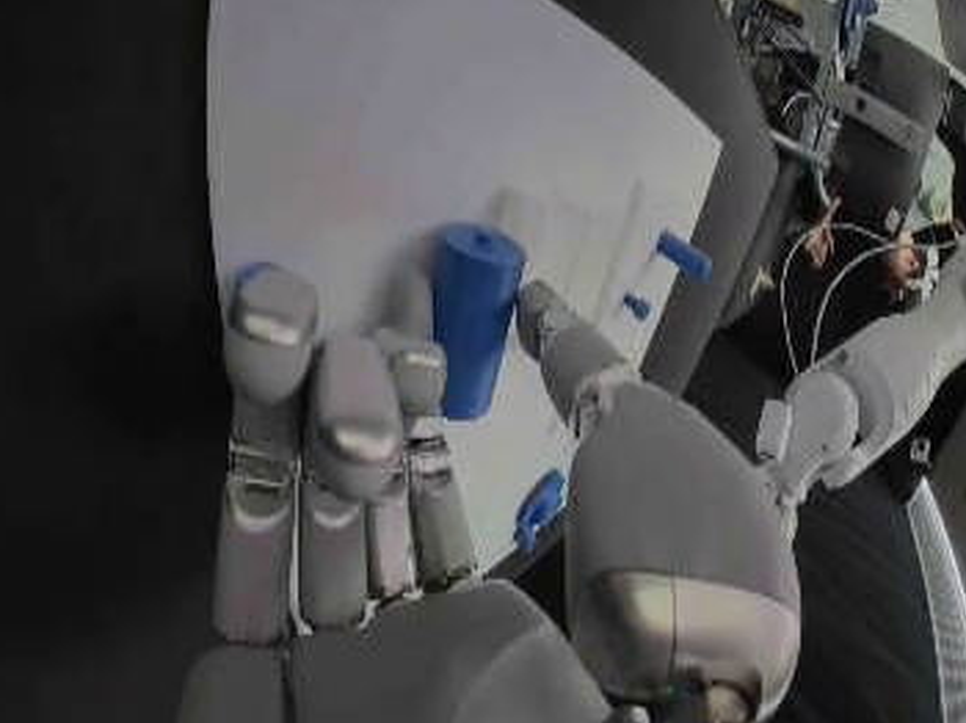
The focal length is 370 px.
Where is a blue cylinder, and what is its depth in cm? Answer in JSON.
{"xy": [478, 269], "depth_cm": 12.8}
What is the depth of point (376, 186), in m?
0.111
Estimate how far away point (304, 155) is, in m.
0.091
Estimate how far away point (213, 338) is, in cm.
10.0
